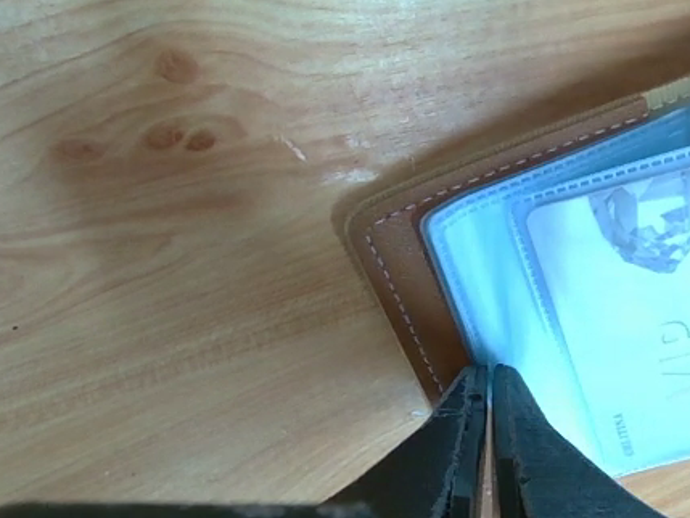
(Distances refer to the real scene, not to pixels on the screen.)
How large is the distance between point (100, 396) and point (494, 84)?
0.087 m

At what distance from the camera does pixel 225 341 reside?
0.430ft

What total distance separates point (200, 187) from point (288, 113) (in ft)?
0.060

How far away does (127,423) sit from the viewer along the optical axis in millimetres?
134

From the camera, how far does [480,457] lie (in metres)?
0.105

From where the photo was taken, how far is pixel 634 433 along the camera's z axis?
150 mm

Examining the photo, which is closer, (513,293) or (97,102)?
(97,102)

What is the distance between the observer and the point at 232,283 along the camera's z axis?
12.7 centimetres

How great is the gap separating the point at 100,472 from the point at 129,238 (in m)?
0.047

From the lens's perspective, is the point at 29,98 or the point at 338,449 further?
the point at 338,449

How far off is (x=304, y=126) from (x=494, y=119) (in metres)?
0.034

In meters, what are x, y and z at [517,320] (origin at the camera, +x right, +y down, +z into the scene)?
(0.034, 0.012, 0.134)

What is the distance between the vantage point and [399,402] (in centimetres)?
14.8

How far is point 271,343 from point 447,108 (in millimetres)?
54

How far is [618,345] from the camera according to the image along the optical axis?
13.6 cm

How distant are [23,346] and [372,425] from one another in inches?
2.58

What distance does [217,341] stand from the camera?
0.429 ft

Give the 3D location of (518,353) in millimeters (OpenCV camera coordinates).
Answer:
(35, 19, 137)

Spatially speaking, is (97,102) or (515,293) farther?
(515,293)

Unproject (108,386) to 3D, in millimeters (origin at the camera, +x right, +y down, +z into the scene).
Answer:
(-40, 22, 129)

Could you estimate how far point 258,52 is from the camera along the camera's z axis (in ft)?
0.364
